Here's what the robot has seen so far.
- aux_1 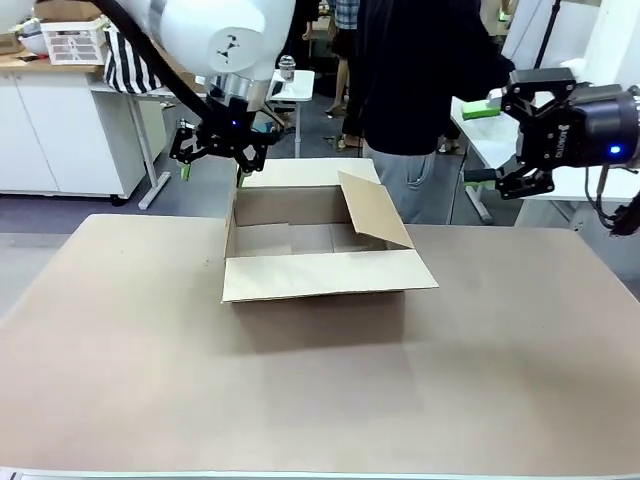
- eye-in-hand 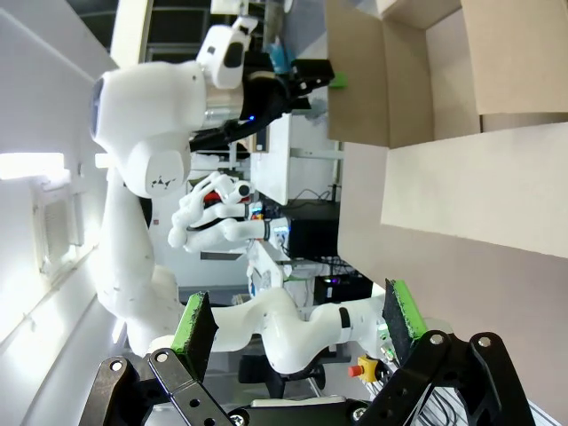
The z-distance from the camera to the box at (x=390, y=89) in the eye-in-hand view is 492 millimeters.
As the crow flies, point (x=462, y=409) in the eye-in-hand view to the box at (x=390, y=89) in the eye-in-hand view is 684 millimeters.
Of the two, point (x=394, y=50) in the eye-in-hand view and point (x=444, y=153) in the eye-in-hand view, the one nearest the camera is point (x=444, y=153) in the eye-in-hand view.
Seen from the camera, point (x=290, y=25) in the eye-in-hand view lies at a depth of 3951 millimeters.
